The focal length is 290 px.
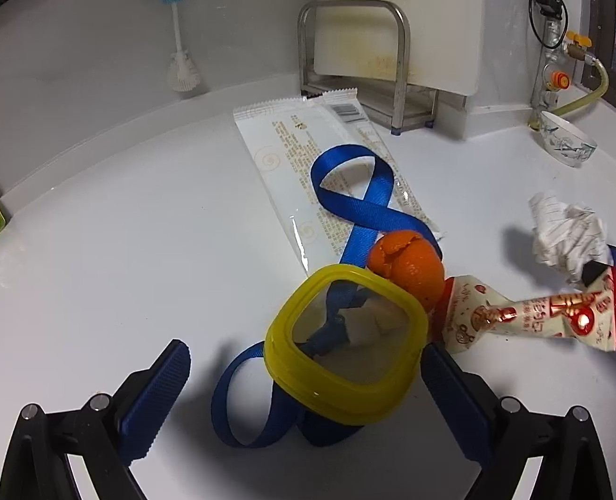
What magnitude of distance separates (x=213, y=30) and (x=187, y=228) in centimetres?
32.0

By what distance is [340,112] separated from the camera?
195mm

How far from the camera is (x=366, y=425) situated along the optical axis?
113mm

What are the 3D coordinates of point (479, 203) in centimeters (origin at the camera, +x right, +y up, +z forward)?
(15.6, 4.4, 22.8)

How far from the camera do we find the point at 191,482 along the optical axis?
9.1 cm

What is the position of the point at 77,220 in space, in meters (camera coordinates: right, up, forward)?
(-0.245, 0.034, 0.233)

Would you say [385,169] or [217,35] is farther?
[217,35]

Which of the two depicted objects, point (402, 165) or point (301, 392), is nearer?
point (301, 392)

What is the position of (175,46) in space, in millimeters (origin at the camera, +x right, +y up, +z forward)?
(-183, 288, 298)

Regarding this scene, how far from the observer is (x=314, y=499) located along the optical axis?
0.09 meters

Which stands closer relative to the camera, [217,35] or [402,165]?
[402,165]

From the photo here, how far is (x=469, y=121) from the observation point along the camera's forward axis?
312mm

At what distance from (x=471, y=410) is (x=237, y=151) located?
1.015ft

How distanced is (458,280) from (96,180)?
0.40 meters

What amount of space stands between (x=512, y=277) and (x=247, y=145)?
206 mm

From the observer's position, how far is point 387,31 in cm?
25.3

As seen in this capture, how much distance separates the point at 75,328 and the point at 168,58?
0.36 m

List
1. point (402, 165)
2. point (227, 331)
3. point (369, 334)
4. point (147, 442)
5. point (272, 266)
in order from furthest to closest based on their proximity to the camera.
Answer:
1. point (402, 165)
2. point (272, 266)
3. point (227, 331)
4. point (369, 334)
5. point (147, 442)

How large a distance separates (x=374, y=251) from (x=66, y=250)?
26.8 centimetres

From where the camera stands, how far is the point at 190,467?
9.7 cm

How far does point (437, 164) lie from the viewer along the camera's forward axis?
0.28 meters

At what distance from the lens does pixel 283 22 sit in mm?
349

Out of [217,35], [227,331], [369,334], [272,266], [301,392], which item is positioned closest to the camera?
[301,392]
